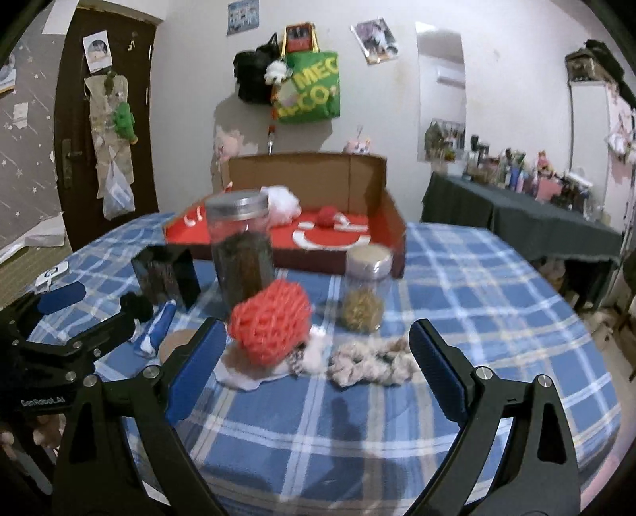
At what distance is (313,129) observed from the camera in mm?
1235

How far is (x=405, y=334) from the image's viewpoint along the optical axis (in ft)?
0.724

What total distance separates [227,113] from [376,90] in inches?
34.38

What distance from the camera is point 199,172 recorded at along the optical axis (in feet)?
4.646

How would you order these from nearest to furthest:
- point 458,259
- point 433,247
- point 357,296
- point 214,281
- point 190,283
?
point 357,296, point 190,283, point 214,281, point 458,259, point 433,247

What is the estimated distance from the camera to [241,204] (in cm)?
18.1

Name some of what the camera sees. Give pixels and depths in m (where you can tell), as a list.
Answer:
- red-lined cardboard box (374,187): 0.511 m
- white pouf (284,205): 0.456 m
- beige furry scrunchie (370,361): 0.174 m
- orange-red mesh pouf (270,326)
- white cloth (243,377): 0.173 m

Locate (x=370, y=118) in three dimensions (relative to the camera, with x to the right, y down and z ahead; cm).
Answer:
(29.5, -73.4, 116.7)

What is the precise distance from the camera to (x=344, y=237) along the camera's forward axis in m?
0.433

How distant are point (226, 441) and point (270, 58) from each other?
1361 millimetres

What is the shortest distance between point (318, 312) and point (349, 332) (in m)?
0.043

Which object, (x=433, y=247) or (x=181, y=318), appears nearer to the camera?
(x=181, y=318)

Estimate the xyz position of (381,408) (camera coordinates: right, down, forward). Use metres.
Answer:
(0.048, 0.115, 0.151)

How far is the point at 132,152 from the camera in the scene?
1.184 m

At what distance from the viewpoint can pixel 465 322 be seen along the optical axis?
224 mm

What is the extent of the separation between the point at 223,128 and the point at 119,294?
1330 millimetres

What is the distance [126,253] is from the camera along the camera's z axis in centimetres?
37.6

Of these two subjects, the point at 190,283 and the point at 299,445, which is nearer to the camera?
the point at 299,445
